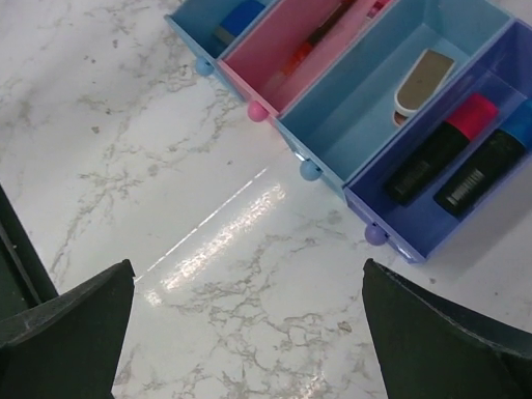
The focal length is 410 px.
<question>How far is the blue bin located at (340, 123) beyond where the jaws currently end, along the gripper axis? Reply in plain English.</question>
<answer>About 224 mm.</answer>
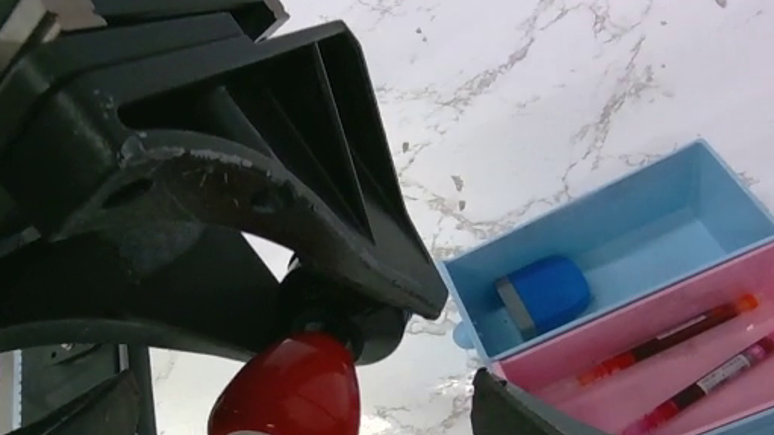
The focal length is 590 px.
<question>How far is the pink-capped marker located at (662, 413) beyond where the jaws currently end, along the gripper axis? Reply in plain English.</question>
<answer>About 98 mm.</answer>
